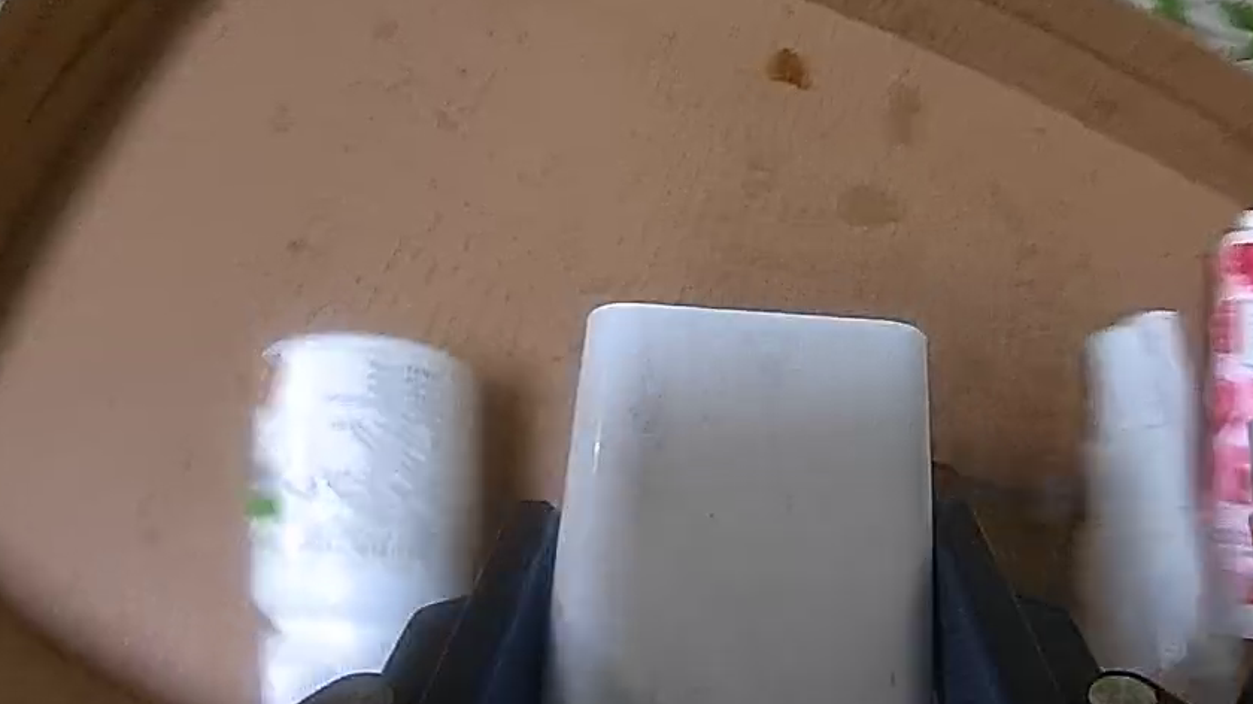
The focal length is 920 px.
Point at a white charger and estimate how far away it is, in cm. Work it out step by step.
Position in the image: (748, 516)
Endpoints: (559, 520), (931, 546)
Span in pixels = sqrt((931 - 559)^2 + (546 - 520)^2) = 373 px
True span: about 4.4 cm
Distance = focal length * true span / span in pixels = 920 * 4.4 / 373 = 10.9 cm
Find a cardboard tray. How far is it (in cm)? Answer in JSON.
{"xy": [84, 143], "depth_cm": 15.0}
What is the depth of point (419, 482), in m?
0.121
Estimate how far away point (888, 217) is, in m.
0.191
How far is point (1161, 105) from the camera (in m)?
0.211
